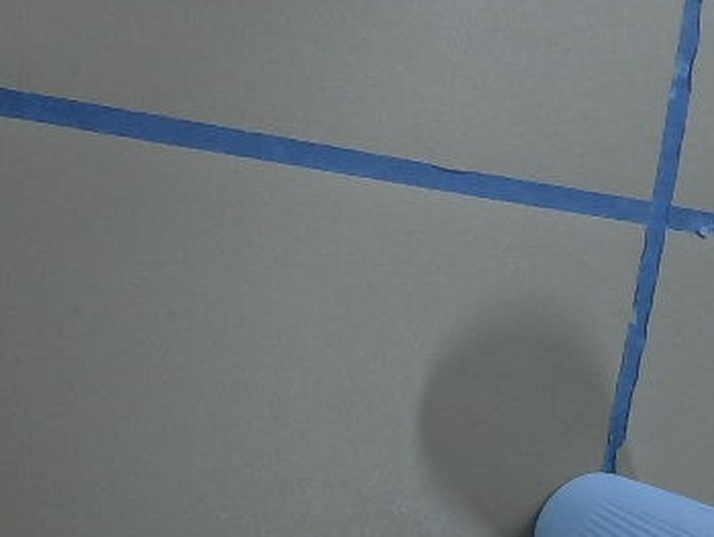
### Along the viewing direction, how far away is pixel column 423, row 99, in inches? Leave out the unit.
14.7

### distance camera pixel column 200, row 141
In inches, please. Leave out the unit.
13.7

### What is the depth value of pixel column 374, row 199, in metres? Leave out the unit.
0.372

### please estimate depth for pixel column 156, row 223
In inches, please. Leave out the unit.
13.6

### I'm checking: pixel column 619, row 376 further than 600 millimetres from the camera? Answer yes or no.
no

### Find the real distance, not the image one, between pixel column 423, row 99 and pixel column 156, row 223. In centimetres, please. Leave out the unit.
11.5

